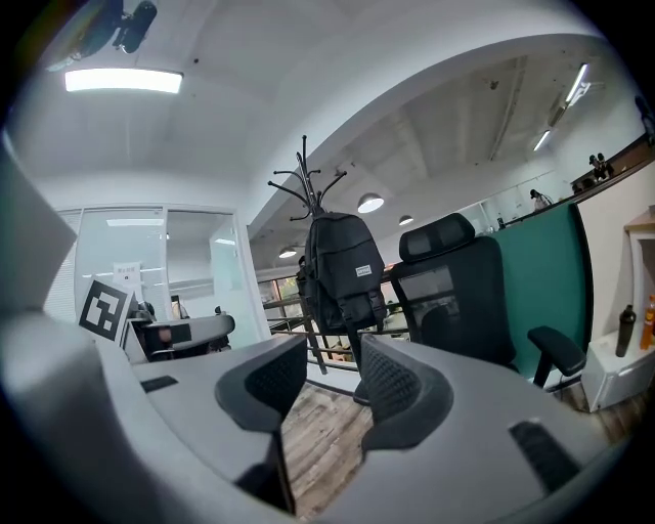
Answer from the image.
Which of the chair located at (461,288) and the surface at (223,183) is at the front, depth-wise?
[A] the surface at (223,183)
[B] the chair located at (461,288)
[B] the chair located at (461,288)
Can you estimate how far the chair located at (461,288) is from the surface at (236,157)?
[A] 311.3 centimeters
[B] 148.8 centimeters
[A] 311.3 centimeters
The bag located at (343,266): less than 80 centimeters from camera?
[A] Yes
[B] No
[A] Yes
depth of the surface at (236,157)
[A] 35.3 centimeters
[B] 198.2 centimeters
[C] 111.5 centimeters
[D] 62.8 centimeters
[B] 198.2 centimeters
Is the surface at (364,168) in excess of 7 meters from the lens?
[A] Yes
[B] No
[B] No
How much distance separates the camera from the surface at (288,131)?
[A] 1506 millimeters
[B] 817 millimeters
[A] 1506 millimeters
